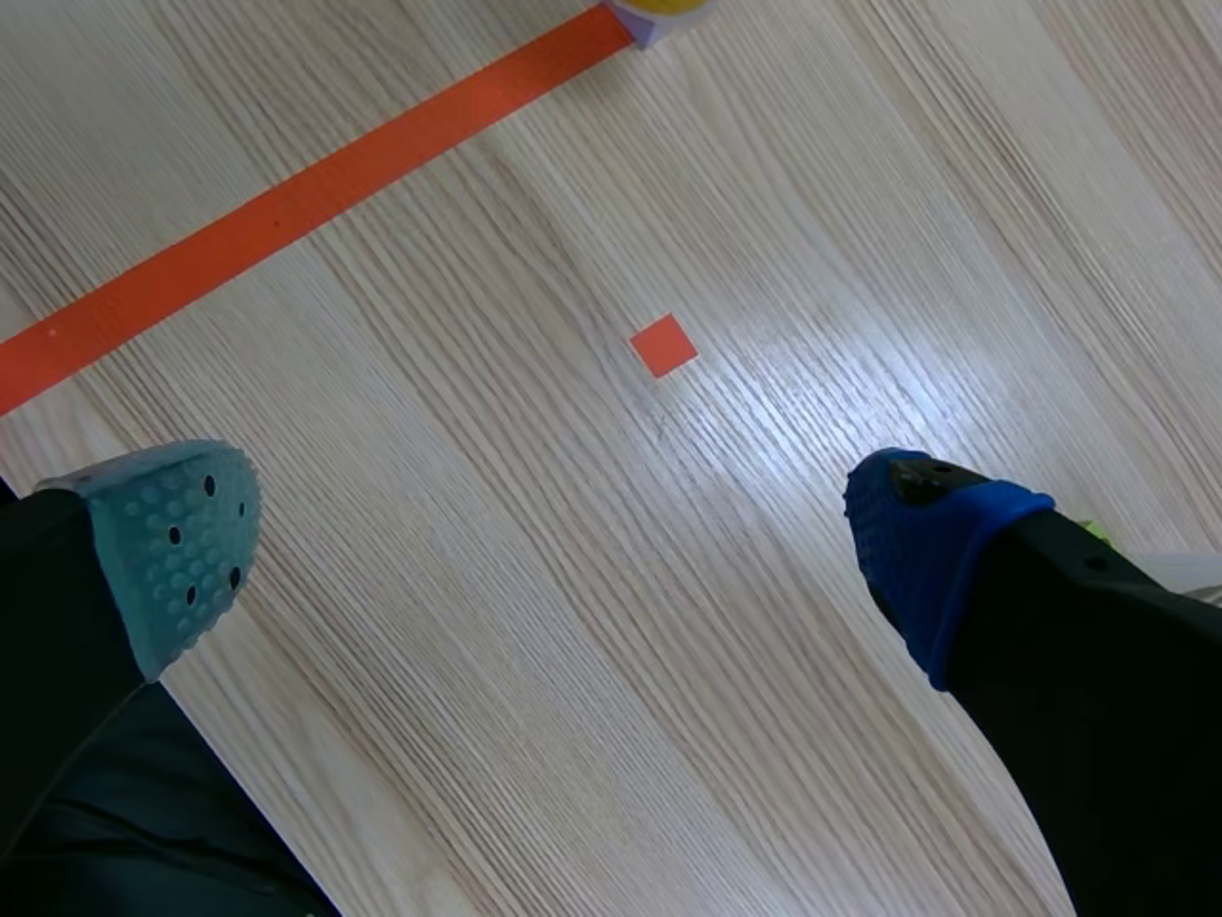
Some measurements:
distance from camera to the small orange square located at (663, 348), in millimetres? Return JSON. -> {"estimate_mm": 292}
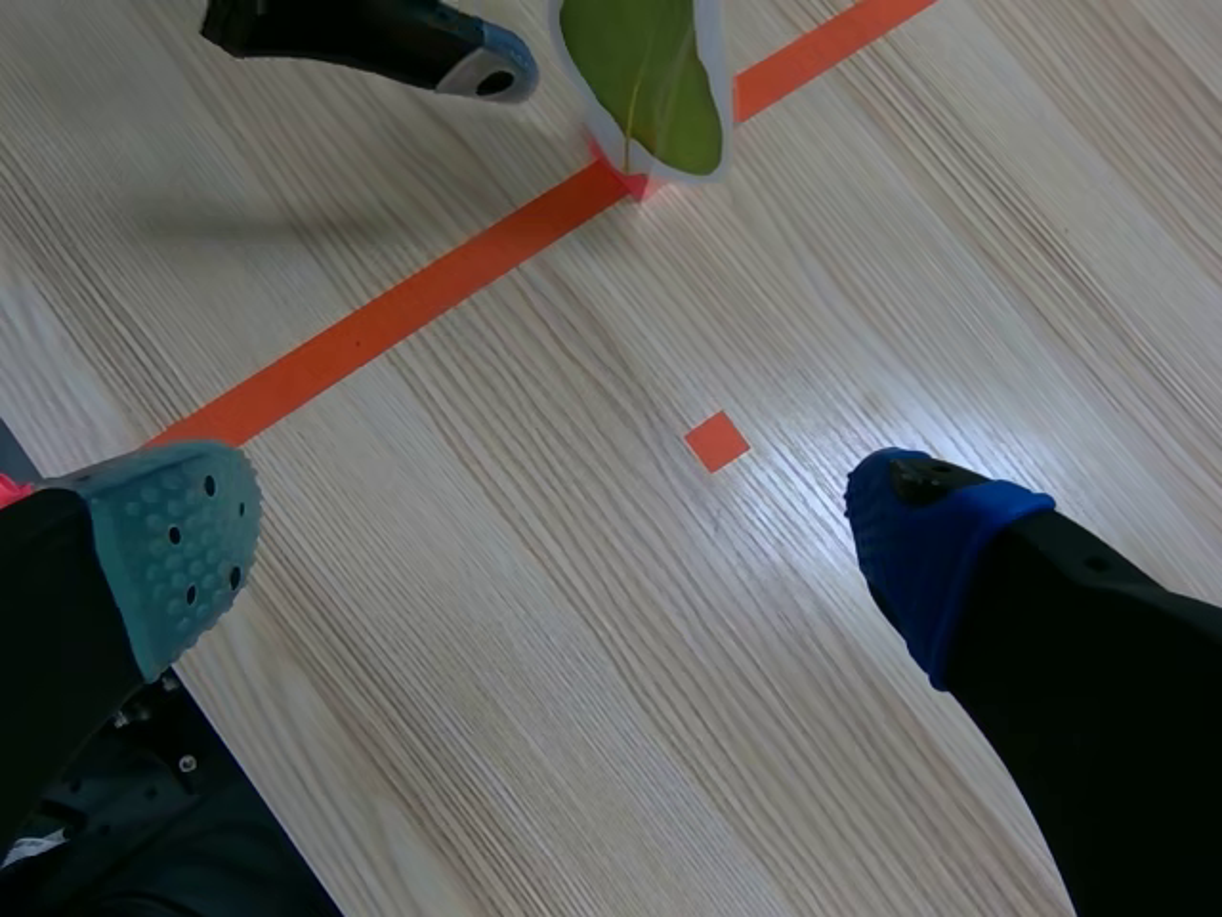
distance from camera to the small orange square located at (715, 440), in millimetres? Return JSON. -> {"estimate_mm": 306}
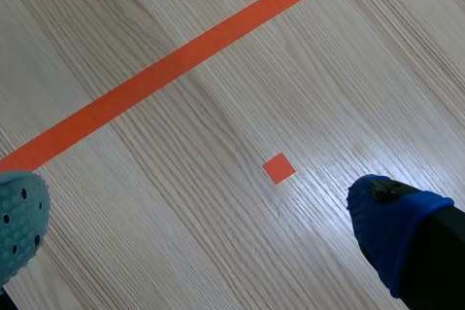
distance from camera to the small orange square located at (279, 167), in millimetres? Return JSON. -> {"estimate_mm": 305}
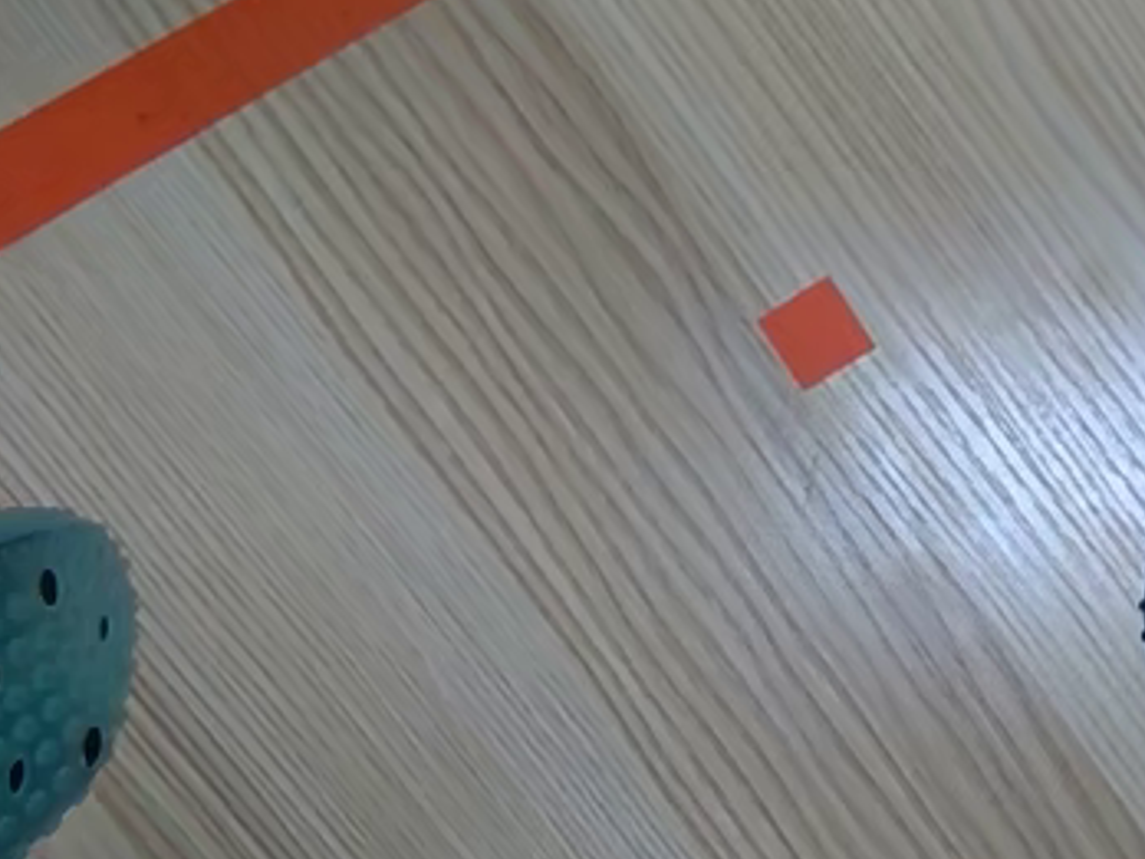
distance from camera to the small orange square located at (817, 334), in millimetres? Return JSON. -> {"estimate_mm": 291}
